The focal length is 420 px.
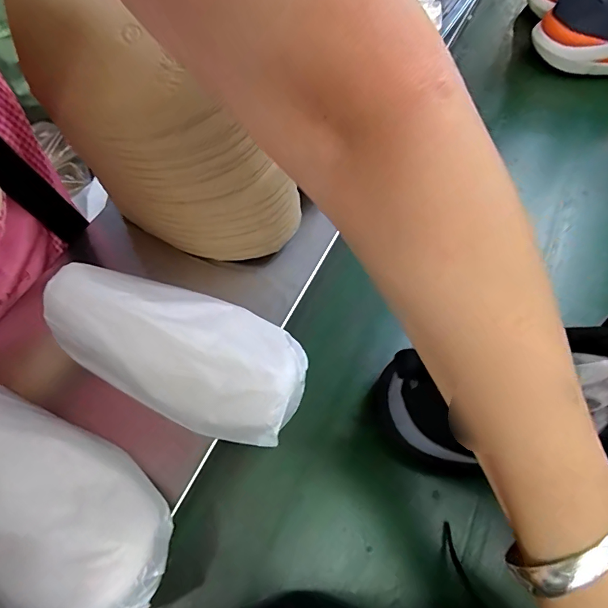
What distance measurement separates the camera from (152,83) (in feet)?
0.972

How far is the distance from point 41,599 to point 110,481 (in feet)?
0.237

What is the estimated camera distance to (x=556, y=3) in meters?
0.592

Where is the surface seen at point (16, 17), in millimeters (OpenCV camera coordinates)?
(-207, -206, 305)

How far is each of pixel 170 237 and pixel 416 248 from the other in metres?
0.306

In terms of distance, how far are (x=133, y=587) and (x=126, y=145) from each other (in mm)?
296

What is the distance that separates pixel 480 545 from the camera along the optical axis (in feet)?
1.046

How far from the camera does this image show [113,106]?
1.011ft

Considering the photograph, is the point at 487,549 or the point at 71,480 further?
the point at 487,549

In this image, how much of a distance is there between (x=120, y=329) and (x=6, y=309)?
0.195 metres

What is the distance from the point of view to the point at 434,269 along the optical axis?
155mm

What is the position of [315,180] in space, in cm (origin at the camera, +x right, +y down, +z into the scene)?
(0.5, -5.1, 17.4)

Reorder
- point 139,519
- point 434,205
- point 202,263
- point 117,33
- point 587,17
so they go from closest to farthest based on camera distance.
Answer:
1. point 434,205
2. point 139,519
3. point 117,33
4. point 202,263
5. point 587,17

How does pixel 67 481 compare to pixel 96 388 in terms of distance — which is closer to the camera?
pixel 67 481

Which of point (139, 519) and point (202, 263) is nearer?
point (139, 519)

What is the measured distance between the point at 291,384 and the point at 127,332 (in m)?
0.123

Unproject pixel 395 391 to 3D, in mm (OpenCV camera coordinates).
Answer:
(69, 66, 323)

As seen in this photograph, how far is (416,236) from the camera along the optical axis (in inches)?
6.12

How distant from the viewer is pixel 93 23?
0.297 m

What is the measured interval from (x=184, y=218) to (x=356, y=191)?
0.807ft

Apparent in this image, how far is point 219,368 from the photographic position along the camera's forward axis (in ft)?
1.006

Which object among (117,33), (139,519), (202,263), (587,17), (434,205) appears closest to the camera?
(434,205)

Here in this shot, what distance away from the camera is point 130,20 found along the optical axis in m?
0.289
